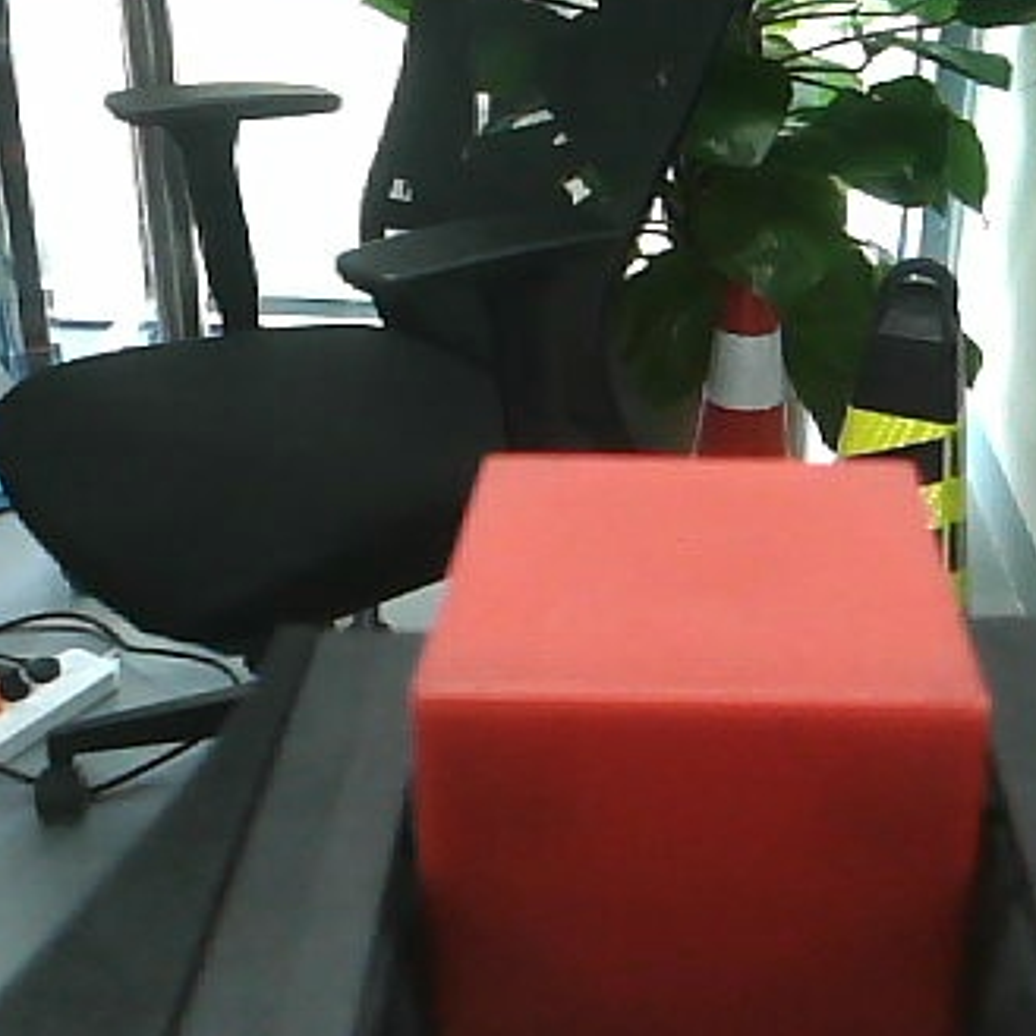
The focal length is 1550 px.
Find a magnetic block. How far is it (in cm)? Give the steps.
Location: (700, 694)
Opposite edges: (417, 784), (984, 784)
Size in the image = 984 − 417 = 567 px
Real size ≈ 3.0 cm
Depth = focal length × real size / size in the image = 1550 × 3.0 / 567 = 8.2 cm
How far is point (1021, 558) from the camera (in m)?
1.957
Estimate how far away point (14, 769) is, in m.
1.631
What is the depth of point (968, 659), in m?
0.085
